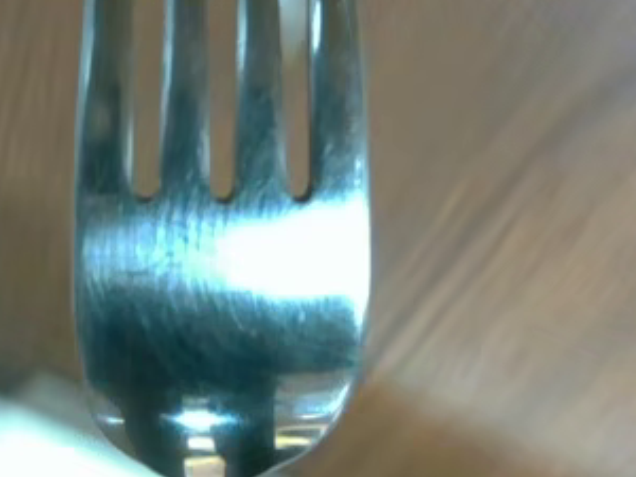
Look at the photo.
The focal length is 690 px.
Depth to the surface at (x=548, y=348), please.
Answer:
26.4 cm
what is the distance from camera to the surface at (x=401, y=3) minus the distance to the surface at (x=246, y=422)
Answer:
12.3 cm
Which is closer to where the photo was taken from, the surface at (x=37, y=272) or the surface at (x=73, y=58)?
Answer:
the surface at (x=73, y=58)
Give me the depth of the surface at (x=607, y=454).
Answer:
28.7 cm
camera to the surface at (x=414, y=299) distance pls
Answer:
25.8 cm
